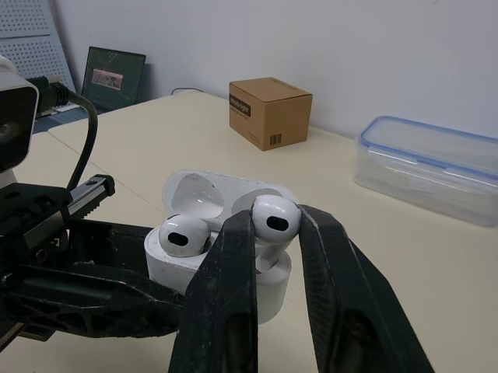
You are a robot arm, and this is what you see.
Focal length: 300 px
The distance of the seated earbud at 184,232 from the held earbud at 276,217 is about 0.030 m.
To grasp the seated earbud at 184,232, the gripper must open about 0.017 m.
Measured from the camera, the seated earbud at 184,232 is 0.098 m away.
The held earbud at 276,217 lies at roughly 0.092 m from the camera.
